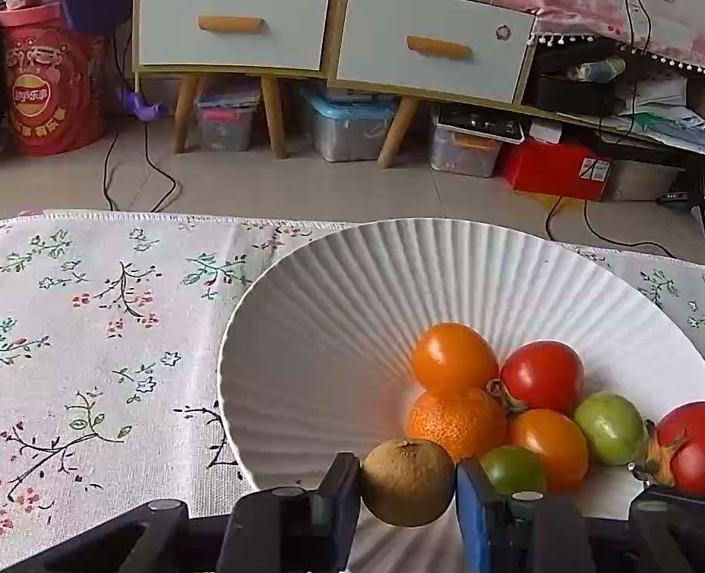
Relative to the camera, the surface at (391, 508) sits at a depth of 0.14 m.
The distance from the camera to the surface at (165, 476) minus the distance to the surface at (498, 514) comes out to 0.10 m.
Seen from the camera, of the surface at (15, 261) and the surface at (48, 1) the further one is the surface at (48, 1).
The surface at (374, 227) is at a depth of 0.28 m.
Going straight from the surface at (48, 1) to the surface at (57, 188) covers 0.41 m.
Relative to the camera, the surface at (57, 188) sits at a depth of 1.01 m.
